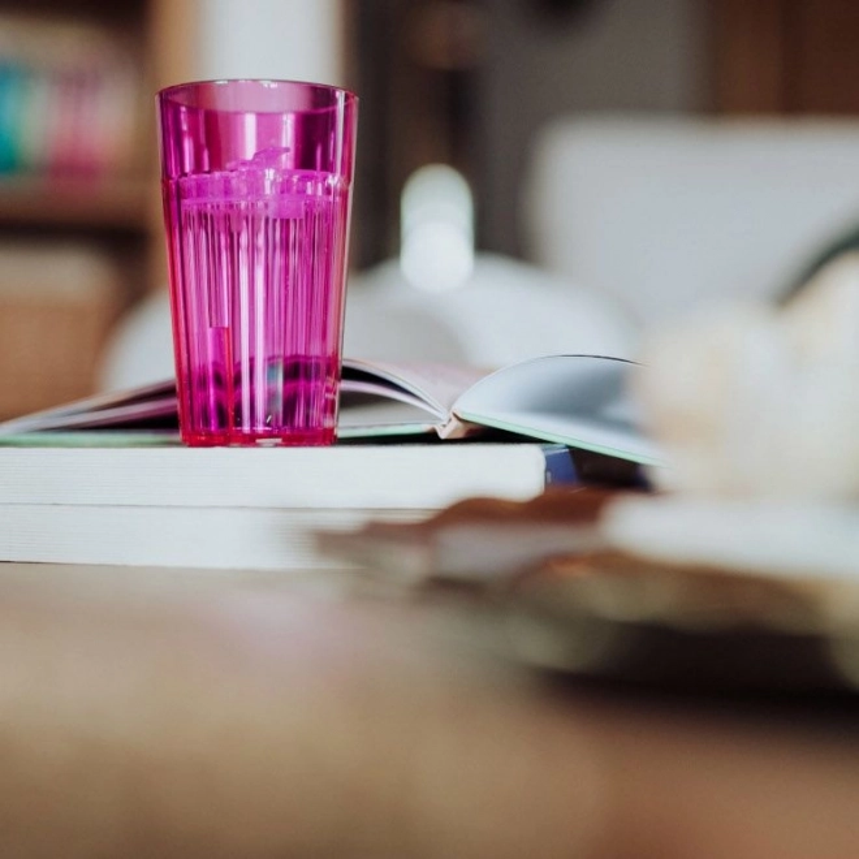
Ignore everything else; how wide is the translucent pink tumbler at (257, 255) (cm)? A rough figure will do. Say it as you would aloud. Seven centimetres
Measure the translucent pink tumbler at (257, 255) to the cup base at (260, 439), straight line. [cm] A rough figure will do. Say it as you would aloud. Eight centimetres
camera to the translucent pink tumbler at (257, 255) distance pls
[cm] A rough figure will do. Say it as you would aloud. Seventy-five centimetres
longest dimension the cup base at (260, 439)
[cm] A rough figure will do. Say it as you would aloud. Six centimetres
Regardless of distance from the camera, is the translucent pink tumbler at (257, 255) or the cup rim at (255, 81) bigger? The translucent pink tumbler
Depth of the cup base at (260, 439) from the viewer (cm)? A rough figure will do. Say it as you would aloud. Seventy-four centimetres
